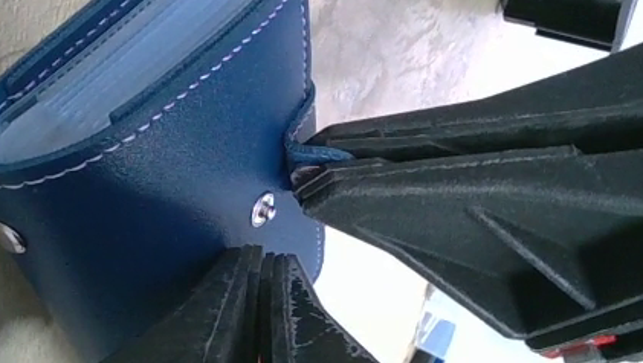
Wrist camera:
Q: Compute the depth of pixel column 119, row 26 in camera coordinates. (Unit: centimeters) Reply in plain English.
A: Pixel column 119, row 26 sits about 11.7 centimetres away.
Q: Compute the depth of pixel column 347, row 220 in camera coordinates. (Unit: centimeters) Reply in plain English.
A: Pixel column 347, row 220 sits about 15.7 centimetres away.
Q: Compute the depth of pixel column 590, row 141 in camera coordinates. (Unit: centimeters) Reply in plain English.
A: Pixel column 590, row 141 sits about 15.1 centimetres away.
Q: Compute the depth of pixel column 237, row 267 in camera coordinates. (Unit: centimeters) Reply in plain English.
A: Pixel column 237, row 267 sits about 12.6 centimetres away.
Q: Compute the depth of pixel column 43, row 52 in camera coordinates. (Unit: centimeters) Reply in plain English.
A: Pixel column 43, row 52 sits about 10.7 centimetres away.
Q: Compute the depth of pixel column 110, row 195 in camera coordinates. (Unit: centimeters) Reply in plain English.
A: Pixel column 110, row 195 sits about 10.7 centimetres away.
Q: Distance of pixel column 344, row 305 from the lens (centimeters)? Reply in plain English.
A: Somewhere near 34.7 centimetres.
